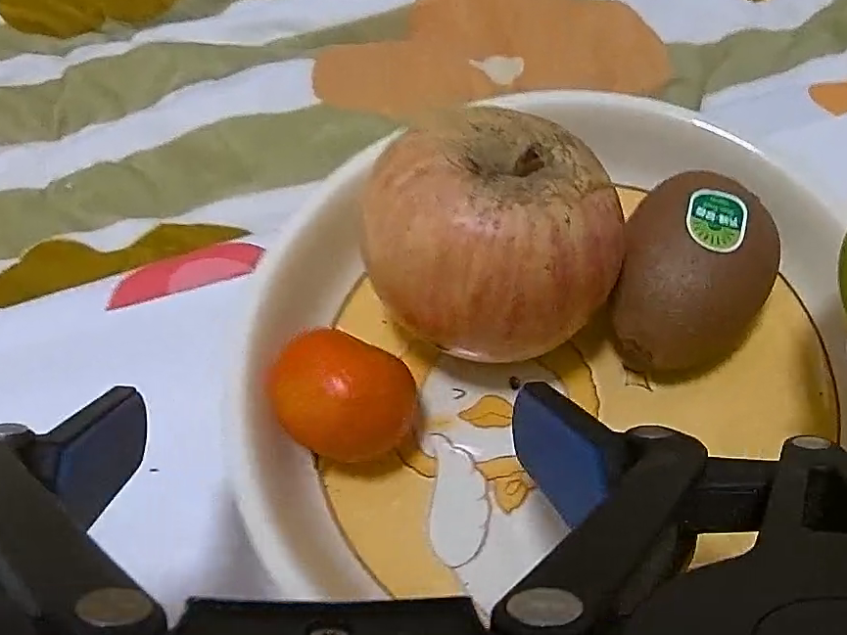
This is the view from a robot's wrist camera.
### If a loop walks image rows from top to bottom, which of the kiwi or the small orange seen at [342, 393] does it hit last?
the small orange

### In a mirror-image copy of this picture, where would the kiwi be relative to the small orange seen at [342, 393]: right or left?
left

### To find the kiwi in a copy of this photo rotated 180 degrees, should you look on the right or left?
left

